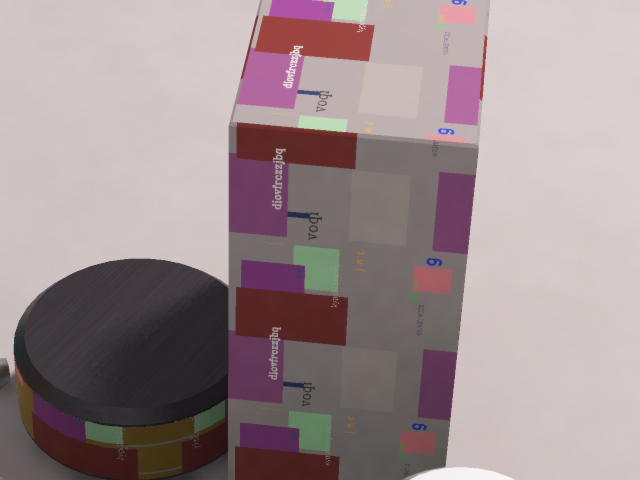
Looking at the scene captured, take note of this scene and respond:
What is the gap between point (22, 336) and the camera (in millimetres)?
664

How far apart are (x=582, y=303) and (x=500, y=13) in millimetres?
204

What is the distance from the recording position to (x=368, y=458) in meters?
0.55

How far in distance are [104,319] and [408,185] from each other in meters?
0.21

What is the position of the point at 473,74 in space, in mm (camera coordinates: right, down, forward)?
(40, -43, 499)

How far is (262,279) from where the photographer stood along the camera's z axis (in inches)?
20.07

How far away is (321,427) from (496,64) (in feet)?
1.17

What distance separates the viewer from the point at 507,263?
75.6 cm

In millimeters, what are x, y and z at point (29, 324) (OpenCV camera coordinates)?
(-101, 29, 668)

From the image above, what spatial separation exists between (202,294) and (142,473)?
70 millimetres

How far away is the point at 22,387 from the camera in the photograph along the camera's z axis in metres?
0.66

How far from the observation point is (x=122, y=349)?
2.163 feet

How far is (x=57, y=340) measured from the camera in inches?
26.06

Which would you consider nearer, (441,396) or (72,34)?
(441,396)

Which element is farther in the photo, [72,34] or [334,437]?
[72,34]

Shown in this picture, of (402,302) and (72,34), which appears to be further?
(72,34)

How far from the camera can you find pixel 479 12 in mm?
521
